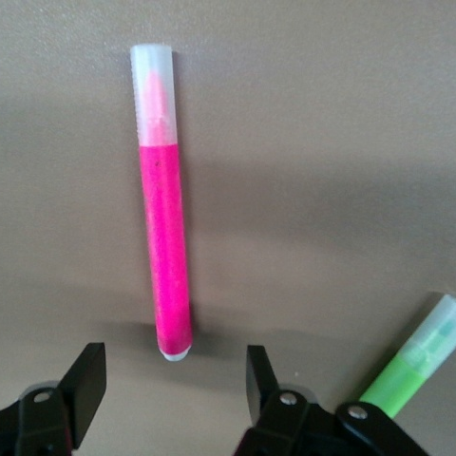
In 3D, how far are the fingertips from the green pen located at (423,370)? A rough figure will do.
about 109 mm
